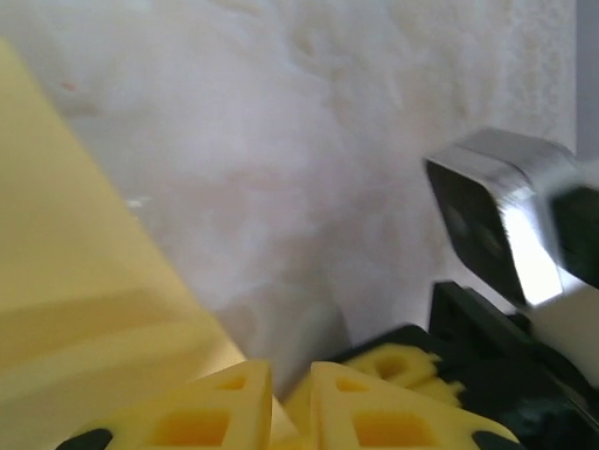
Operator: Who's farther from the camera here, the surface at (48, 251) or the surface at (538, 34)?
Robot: the surface at (538, 34)
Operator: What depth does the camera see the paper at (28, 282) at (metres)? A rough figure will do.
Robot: 0.09 m
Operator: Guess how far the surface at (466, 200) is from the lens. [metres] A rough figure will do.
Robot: 0.12 m
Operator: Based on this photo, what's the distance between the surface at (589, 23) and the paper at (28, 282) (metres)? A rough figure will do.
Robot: 0.68 m
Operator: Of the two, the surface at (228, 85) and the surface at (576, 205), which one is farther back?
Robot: the surface at (228, 85)
